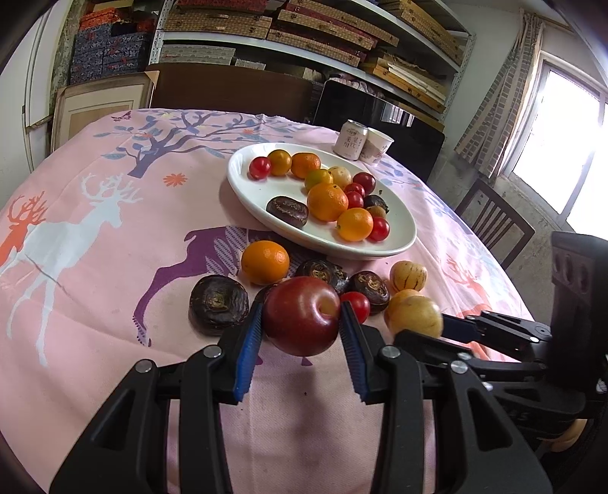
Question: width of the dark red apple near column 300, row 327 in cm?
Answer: 3.7

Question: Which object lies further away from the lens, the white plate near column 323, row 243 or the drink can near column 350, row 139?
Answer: drink can

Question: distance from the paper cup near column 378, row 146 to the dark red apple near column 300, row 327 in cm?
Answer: 53.0

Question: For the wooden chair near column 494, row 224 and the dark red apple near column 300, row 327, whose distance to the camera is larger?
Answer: wooden chair

